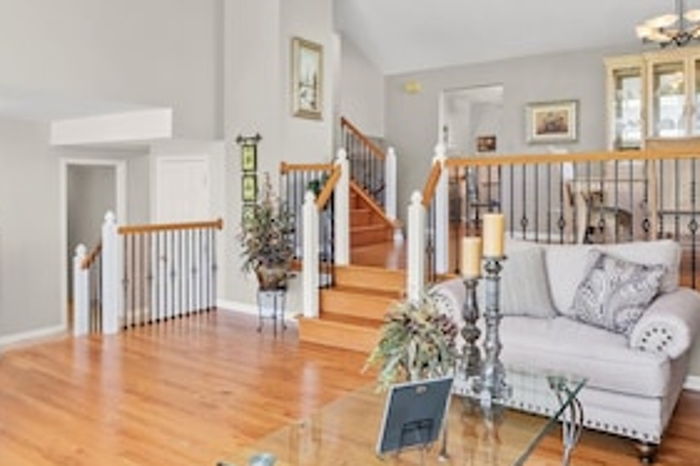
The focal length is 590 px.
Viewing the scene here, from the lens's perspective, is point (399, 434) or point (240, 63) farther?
point (240, 63)

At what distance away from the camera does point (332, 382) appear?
3843mm

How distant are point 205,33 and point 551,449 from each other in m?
4.56

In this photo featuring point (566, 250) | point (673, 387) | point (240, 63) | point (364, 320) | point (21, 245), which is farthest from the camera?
point (21, 245)

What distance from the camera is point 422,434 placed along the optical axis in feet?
6.17

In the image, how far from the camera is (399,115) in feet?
26.9

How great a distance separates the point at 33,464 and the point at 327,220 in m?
2.92

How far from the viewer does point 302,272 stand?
16.7ft

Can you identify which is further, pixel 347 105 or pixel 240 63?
pixel 347 105

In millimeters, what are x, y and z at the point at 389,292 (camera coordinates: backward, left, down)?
(-4735, -301, 433)

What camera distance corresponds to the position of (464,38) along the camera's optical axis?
6.96 m

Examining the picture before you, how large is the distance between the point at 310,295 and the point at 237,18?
9.07 ft

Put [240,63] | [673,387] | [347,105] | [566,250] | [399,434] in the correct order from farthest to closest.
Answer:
[347,105]
[240,63]
[566,250]
[673,387]
[399,434]

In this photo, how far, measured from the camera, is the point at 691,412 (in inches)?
129

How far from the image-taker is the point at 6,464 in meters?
2.76

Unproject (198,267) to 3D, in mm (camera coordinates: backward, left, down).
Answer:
(-5891, 1514, 301)

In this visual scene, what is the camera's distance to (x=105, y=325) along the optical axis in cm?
486

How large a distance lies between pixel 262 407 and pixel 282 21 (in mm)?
3490

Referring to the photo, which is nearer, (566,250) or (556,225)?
(566,250)

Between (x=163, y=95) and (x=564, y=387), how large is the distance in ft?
14.0

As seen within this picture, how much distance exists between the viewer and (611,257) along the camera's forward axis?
10.7 feet

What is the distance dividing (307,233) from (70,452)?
232cm

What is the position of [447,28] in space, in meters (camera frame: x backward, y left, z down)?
(-6.82, -1.14, -2.46)
